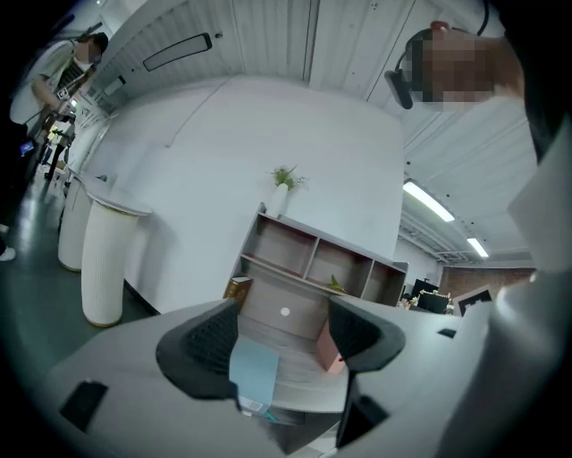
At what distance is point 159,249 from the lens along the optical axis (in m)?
0.74

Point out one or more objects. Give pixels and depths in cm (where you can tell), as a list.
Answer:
- small plant (284, 178): 70.0 cm
- person (63, 72)
- white cylinder (104, 260)

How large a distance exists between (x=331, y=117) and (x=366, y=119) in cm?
37.3

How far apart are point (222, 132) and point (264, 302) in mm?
1239

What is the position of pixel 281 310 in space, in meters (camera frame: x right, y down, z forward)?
(-0.013, 0.440, 0.679)

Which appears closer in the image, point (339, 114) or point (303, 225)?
point (303, 225)

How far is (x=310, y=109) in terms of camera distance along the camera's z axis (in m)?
0.91

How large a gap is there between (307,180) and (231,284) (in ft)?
2.33

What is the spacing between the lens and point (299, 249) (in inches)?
28.72

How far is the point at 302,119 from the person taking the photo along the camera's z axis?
0.89 metres

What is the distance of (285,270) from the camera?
64.9 cm

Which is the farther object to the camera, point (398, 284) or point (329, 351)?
point (398, 284)

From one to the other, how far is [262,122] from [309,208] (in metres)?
0.79

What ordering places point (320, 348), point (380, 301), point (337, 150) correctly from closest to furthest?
point (320, 348)
point (380, 301)
point (337, 150)

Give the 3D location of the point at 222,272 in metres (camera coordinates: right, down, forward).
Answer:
(-0.352, 0.238, 0.718)

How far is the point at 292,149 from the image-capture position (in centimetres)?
83.6

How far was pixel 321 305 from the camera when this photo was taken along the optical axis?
0.68 meters

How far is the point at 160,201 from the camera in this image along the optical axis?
787 millimetres
